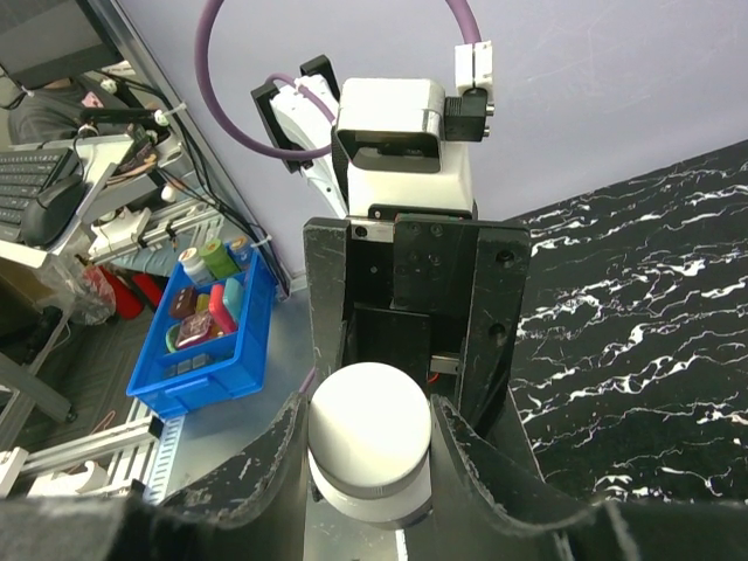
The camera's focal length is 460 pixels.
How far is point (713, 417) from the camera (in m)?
0.46
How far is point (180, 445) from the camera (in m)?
0.66
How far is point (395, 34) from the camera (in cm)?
65.6
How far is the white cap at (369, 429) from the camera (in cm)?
12.5
